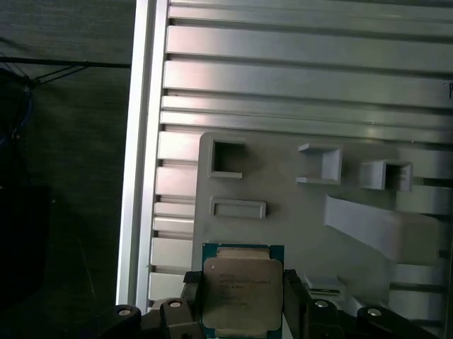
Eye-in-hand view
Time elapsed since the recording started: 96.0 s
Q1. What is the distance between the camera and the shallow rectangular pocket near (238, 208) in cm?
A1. approx. 29.6 cm

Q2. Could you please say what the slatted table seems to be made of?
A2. Metal, likely aluminium.

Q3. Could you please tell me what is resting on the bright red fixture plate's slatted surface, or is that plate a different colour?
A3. The plate is grey, not red.

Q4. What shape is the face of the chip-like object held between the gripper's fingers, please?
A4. It is roughly rectangular.

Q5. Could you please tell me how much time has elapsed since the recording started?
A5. 96.0 s have elapsed since the recording started.

